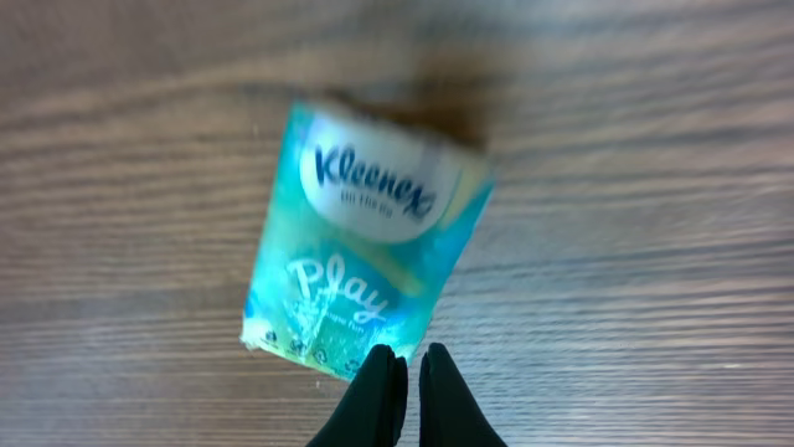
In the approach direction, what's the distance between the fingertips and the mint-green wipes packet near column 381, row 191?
1.8 centimeters.
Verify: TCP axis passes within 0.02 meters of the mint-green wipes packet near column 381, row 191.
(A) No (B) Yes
(A)
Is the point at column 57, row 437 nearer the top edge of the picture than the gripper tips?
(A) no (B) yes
(A)
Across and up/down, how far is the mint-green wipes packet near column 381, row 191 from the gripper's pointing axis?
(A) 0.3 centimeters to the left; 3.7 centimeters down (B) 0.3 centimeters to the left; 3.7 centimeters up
(B)
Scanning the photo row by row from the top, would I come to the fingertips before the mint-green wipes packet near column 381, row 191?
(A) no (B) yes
(A)
